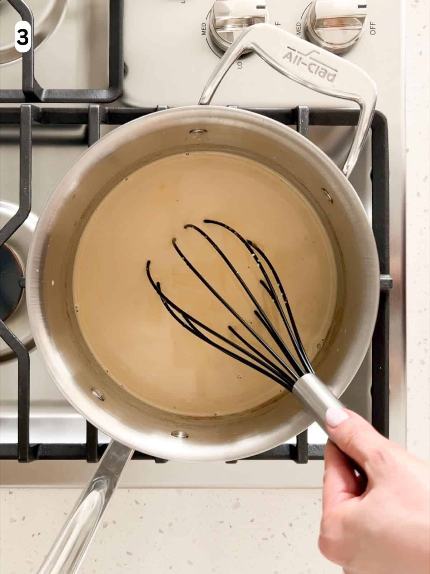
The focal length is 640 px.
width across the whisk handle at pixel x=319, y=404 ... 1.6 centimetres
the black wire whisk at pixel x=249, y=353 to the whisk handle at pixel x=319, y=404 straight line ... 9.8 centimetres
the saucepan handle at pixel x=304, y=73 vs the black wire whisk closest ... the saucepan handle
